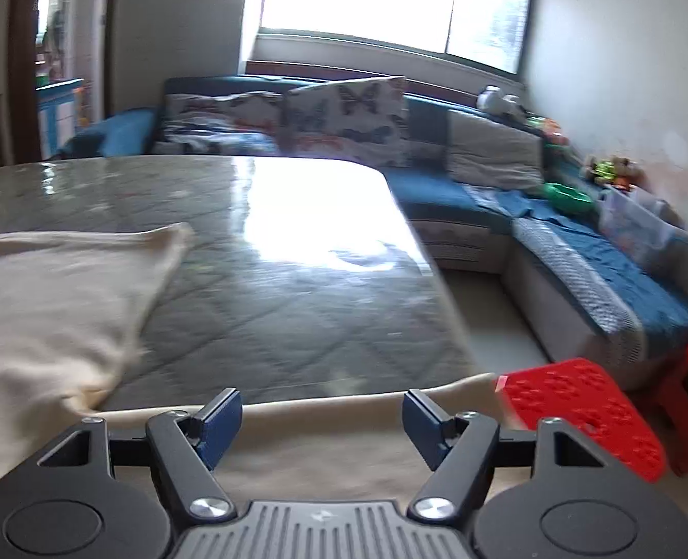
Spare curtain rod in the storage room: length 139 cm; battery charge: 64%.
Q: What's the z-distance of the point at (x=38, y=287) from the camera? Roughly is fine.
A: 0.2 metres
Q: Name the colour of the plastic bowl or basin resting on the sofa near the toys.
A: The basin is green.
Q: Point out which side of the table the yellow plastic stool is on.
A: The stool is red, not yellow; it's on the right.
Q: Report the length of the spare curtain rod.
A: The spare curtain rod is 139 cm long.
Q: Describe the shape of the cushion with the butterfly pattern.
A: Roughly square
